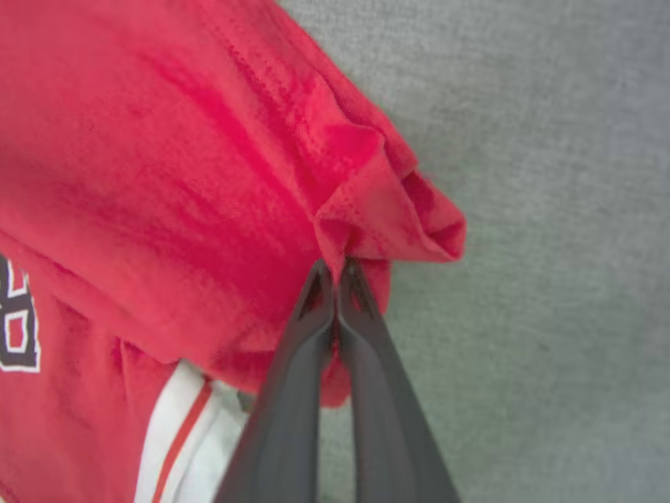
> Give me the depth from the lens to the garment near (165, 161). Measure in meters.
0.118 m
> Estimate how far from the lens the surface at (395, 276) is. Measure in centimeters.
12.1 cm
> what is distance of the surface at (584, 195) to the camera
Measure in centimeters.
11.4 cm
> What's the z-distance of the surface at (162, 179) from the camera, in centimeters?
11.9 cm
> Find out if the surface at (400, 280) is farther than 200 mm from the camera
no
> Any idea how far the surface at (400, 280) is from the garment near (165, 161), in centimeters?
9.3 cm
